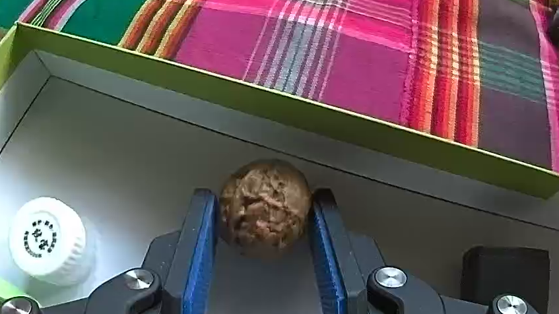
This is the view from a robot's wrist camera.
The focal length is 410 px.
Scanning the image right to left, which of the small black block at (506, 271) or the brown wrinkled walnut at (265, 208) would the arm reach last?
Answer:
the brown wrinkled walnut
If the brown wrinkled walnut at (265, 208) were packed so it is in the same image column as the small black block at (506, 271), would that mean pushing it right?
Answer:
yes
